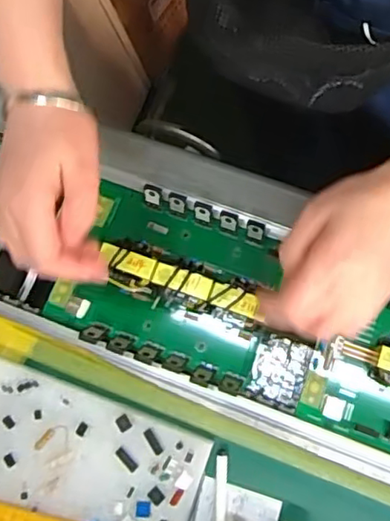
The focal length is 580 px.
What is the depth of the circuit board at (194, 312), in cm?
46.0
